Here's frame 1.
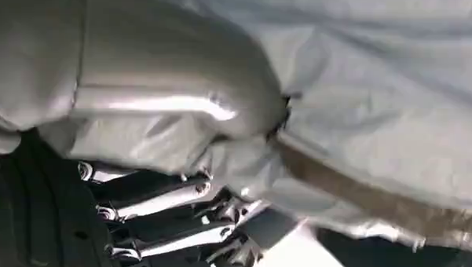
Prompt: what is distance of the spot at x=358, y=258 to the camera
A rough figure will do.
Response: 0.35 m

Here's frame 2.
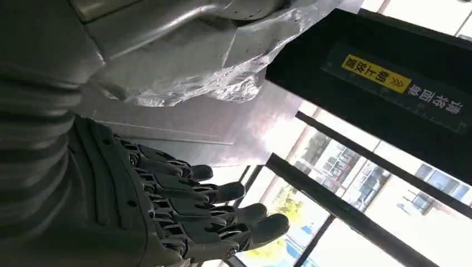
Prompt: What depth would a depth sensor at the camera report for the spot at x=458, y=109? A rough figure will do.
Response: 0.34 m

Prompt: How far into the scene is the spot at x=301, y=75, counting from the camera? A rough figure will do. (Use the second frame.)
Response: 0.45 m

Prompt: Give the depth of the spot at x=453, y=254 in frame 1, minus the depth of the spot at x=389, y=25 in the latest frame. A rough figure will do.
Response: -0.07 m

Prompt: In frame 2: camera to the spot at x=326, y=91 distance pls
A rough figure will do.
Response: 0.43 m

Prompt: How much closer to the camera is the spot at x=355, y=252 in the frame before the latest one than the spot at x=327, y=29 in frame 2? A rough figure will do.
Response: 0.07 m

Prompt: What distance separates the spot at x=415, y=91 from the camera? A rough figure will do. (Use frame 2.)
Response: 0.36 m

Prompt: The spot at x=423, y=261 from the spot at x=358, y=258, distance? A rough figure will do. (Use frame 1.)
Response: 0.06 m

